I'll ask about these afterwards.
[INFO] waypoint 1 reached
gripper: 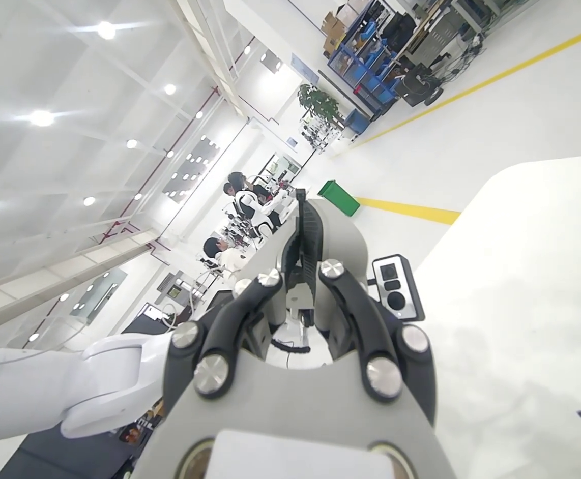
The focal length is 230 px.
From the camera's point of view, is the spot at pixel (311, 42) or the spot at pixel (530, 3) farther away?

spot at pixel (311, 42)

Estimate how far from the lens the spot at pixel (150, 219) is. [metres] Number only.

6.73

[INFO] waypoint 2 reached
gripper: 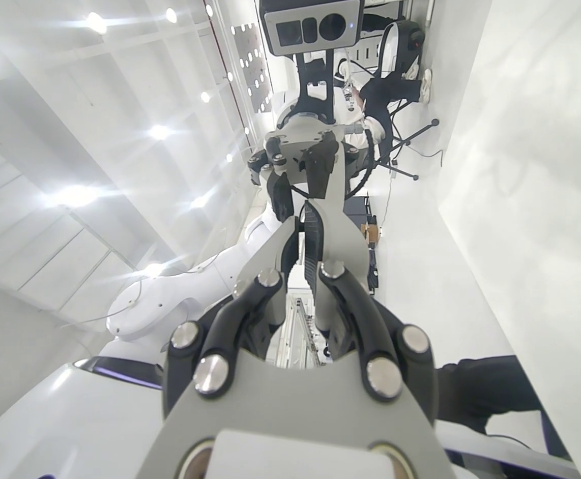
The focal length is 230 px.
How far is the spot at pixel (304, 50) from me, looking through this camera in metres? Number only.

0.15

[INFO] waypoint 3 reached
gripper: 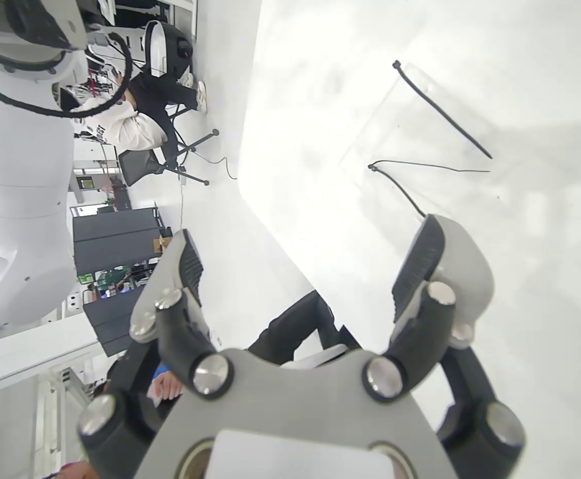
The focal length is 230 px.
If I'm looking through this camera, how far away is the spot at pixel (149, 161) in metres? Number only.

2.18

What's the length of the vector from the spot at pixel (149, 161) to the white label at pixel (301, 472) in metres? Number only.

2.66

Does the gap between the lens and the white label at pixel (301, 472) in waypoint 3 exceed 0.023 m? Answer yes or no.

Yes

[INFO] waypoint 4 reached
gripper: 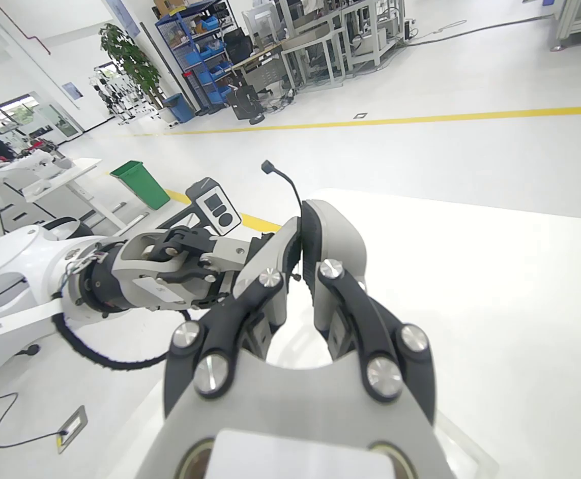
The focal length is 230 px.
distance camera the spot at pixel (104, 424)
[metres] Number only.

1.17

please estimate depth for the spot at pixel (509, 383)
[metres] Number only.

0.23

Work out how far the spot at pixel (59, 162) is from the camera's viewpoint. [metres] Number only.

2.13

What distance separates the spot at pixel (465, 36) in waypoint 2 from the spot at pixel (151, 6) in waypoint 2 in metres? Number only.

5.20

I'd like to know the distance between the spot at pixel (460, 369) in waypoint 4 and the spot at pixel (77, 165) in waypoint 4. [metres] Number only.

3.08

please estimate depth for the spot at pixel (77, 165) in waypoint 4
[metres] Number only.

2.20

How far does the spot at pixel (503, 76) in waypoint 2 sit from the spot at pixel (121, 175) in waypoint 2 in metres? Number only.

4.58

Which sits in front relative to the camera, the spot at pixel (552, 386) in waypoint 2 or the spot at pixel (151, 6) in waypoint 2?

spot at pixel (552, 386) in waypoint 2

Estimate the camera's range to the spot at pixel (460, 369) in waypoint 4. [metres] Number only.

0.25

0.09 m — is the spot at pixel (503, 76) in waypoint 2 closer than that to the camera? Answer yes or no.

No

